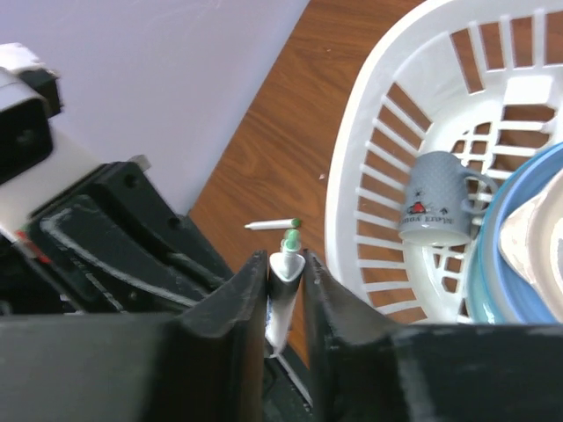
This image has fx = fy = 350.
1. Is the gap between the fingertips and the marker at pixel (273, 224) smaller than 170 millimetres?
nope
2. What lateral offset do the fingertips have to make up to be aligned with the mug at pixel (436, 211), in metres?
right by 0.14 metres
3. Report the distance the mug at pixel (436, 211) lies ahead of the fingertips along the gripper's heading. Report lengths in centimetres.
about 13 centimetres
